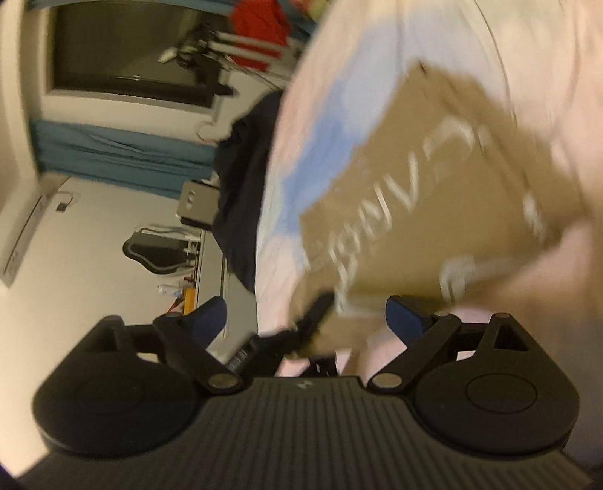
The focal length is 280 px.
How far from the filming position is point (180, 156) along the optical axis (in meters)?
1.838

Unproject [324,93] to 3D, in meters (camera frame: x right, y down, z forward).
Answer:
(0.028, -0.217, 0.396)

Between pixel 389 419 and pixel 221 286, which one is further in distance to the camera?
pixel 221 286

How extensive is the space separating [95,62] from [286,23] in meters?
1.420

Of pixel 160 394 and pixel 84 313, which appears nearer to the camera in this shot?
pixel 160 394

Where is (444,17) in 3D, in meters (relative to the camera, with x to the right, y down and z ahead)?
(0.137, -0.214, 0.190)

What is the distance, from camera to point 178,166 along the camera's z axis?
1870 millimetres

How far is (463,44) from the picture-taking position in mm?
173

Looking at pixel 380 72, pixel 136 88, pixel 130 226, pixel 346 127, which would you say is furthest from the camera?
pixel 130 226

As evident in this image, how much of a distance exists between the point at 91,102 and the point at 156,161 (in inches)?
28.63

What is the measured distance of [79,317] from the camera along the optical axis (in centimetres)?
129.8

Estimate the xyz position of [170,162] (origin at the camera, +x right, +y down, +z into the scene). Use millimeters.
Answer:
(-997, -522, 1847)

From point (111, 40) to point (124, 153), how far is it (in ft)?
2.871

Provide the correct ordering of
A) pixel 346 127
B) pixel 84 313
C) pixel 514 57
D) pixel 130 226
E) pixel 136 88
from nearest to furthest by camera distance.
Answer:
1. pixel 514 57
2. pixel 346 127
3. pixel 84 313
4. pixel 136 88
5. pixel 130 226

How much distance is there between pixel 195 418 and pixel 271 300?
1.442 feet

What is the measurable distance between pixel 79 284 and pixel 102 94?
1.335 metres

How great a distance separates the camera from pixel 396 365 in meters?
0.064

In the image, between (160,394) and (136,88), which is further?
(136,88)

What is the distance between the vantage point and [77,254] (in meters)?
1.476

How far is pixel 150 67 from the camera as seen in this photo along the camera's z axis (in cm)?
145.9

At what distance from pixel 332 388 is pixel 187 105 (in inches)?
80.42

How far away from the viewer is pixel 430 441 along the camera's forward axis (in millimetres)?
38

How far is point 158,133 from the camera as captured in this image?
1741 millimetres
